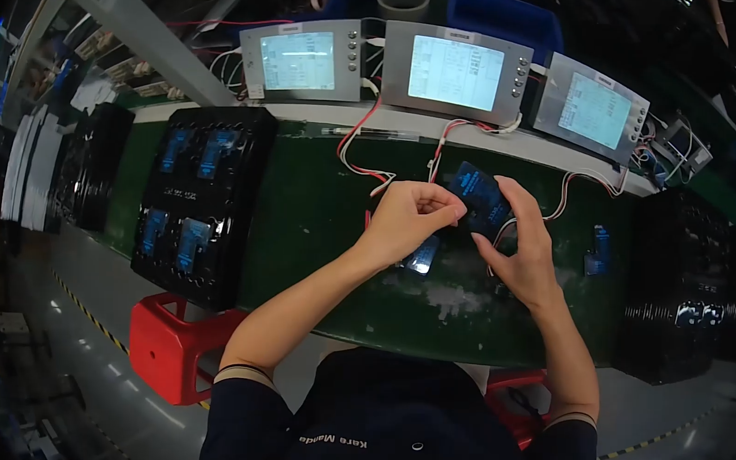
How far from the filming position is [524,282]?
0.254 meters

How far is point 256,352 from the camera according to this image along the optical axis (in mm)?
278

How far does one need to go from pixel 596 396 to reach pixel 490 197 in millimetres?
328

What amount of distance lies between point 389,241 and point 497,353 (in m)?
0.238

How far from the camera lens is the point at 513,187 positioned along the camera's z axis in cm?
24.6

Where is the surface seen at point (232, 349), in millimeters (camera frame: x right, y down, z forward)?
(-164, 142, 291)

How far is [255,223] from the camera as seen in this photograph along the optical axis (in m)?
0.395

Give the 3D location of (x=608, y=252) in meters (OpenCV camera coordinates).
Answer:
(0.365, 0.035, 0.317)

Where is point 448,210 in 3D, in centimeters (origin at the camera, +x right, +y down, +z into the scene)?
(7.8, -2.0, 27.0)

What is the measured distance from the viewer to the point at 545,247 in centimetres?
24.1

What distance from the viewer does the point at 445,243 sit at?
359mm

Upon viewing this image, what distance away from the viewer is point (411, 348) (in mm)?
351

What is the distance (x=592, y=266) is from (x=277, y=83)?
55.0cm

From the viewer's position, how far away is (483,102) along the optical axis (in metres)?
0.327

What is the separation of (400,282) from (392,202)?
0.135 metres

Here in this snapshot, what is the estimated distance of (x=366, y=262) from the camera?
26.0 cm
